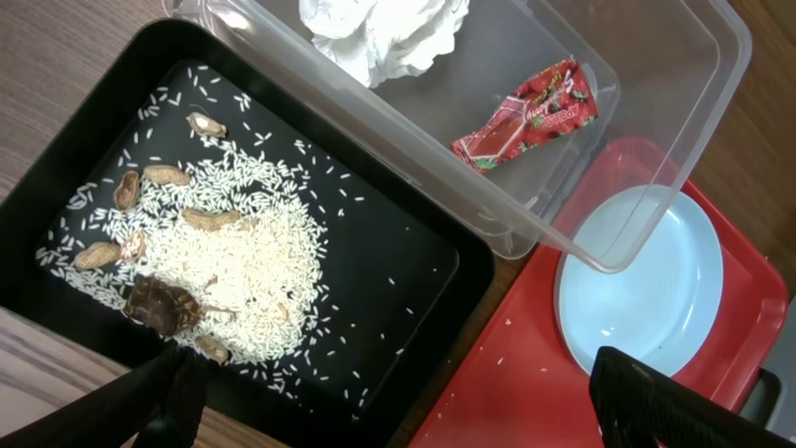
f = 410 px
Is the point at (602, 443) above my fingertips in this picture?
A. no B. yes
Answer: A. no
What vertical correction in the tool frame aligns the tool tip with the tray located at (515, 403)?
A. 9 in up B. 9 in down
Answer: B. 9 in down
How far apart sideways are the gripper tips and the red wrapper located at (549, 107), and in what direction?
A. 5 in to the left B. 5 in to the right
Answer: B. 5 in to the right
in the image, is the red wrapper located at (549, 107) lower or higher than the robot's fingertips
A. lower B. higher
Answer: B. higher
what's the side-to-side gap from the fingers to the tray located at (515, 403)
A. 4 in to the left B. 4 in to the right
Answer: B. 4 in to the right
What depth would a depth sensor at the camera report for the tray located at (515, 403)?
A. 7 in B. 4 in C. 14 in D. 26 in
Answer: C. 14 in
